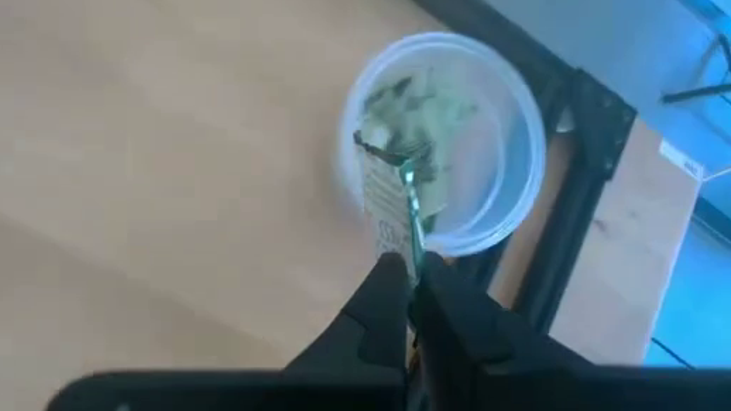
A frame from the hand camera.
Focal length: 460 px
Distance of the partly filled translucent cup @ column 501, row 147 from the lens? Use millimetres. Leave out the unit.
260
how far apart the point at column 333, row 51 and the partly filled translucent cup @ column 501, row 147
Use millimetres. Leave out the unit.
122
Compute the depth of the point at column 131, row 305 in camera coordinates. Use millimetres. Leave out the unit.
244
